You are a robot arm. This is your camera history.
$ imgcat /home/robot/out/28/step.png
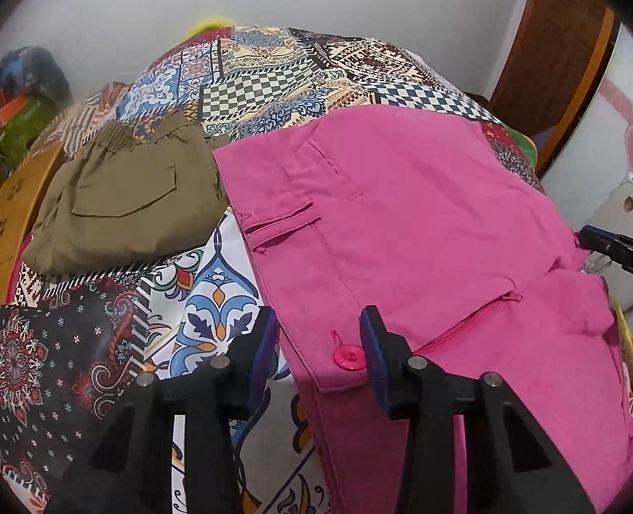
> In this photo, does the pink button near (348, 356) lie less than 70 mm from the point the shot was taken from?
No
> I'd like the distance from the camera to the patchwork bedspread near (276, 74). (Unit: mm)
360 mm
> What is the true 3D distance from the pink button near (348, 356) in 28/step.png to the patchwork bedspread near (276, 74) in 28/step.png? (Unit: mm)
445 mm
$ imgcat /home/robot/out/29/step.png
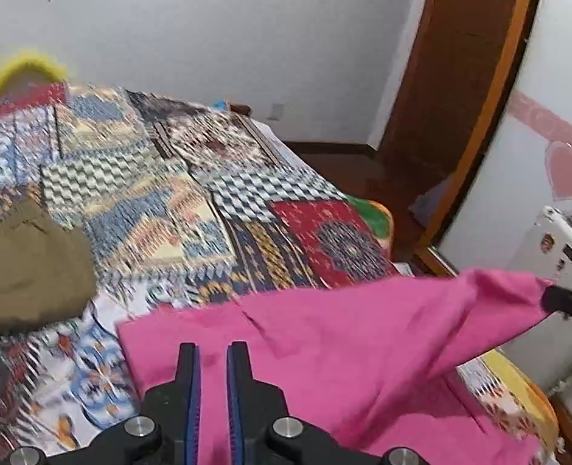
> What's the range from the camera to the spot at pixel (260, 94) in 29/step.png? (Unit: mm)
1850 mm
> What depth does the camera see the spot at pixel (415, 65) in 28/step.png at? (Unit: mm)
361 mm
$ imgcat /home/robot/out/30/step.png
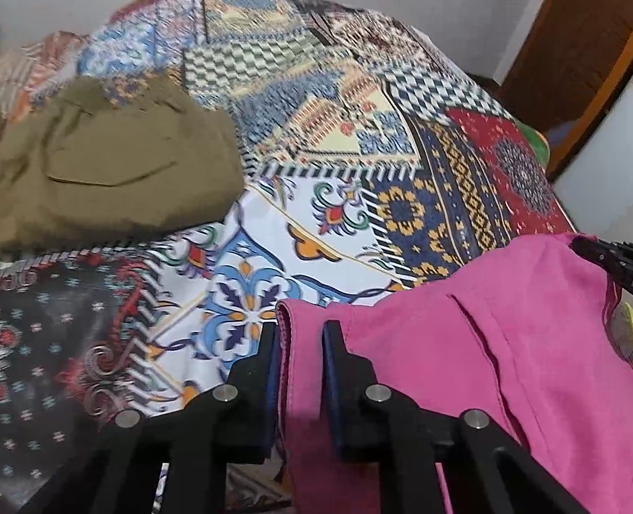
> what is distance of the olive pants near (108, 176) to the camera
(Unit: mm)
212 mm
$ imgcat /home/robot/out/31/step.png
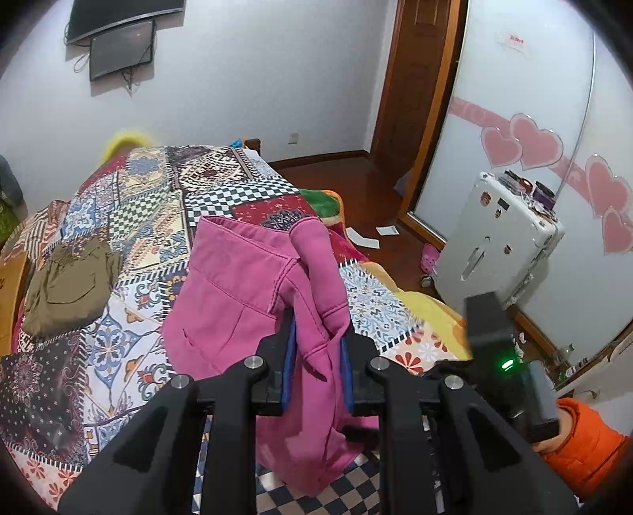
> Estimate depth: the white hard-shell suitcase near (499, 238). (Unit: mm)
654 mm
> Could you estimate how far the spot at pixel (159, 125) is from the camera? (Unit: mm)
1090 mm
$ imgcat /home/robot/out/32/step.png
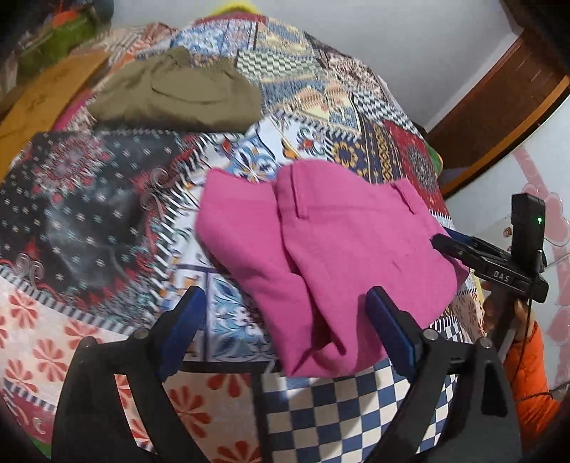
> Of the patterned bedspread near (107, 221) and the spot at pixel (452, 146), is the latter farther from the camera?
Yes
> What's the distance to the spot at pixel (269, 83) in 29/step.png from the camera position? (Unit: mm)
1833 mm
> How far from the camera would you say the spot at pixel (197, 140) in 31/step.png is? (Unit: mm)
1330 mm
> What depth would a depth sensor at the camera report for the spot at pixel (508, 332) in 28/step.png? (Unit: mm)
115 mm
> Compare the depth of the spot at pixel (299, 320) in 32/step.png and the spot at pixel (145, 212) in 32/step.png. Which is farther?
The spot at pixel (145, 212) in 32/step.png
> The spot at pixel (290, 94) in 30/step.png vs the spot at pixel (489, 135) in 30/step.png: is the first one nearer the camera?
Yes
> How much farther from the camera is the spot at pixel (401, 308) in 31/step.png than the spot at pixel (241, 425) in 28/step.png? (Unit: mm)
219 mm
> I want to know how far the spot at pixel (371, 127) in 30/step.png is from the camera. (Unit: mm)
266 mm
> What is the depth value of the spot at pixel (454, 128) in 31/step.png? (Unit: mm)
953 mm
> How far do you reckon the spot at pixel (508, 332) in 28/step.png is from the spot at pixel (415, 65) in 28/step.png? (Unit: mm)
478 mm
